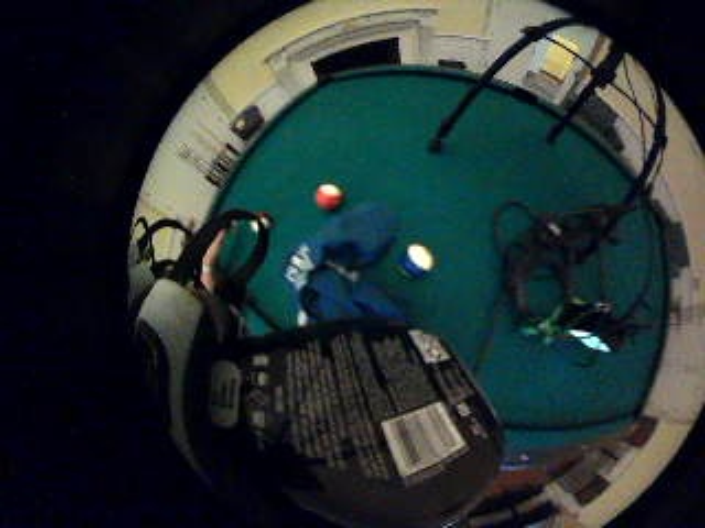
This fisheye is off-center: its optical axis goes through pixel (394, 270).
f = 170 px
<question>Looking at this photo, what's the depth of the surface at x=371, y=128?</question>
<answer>431 millimeters</answer>
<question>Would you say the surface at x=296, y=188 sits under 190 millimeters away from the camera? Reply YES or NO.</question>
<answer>NO</answer>
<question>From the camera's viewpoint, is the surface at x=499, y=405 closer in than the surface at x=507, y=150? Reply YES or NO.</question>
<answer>YES</answer>
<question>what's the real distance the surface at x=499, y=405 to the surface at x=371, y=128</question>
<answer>818 millimeters</answer>
